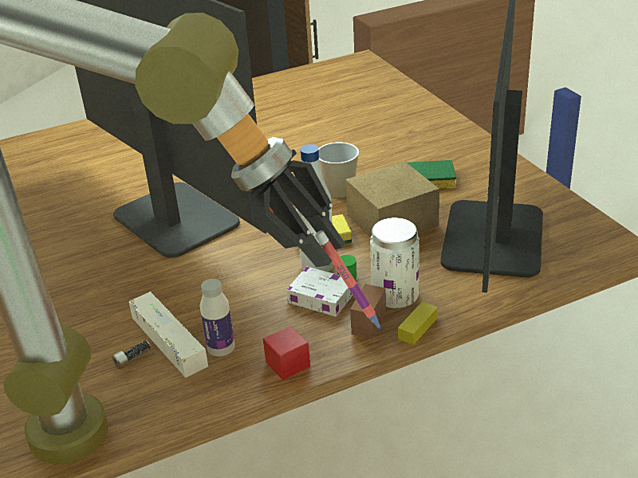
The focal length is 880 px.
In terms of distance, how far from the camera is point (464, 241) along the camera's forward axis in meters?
1.56

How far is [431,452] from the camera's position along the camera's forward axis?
2282 millimetres

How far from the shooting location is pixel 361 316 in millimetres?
1361

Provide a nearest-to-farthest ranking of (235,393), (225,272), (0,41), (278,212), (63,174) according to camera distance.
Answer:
(0,41)
(278,212)
(235,393)
(225,272)
(63,174)

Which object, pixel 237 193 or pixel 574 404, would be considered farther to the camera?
pixel 574 404

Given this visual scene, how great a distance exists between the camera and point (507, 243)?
5.086 ft

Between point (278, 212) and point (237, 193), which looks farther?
point (237, 193)

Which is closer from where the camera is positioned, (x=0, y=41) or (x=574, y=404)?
(x=0, y=41)

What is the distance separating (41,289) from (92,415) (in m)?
0.23

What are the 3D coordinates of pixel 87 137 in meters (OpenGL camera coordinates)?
(-0.529, 0.232, -2.005)

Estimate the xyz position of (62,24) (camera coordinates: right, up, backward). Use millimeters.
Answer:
(-251, 211, -861)

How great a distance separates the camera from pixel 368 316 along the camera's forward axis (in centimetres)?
101.4

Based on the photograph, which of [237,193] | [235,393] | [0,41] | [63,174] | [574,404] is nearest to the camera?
[0,41]

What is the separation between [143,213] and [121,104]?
8.30 inches

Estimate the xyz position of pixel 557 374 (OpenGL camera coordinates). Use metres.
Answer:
(0.675, -0.383, -2.492)

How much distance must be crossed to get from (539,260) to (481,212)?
0.17m

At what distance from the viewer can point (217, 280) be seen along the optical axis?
1.32 metres

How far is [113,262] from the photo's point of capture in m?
1.59

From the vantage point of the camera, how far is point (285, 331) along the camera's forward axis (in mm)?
1330

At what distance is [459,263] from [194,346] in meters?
0.48

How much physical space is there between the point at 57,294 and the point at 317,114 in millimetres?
783

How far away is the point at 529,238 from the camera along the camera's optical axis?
5.120 feet

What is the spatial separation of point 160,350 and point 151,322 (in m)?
0.05
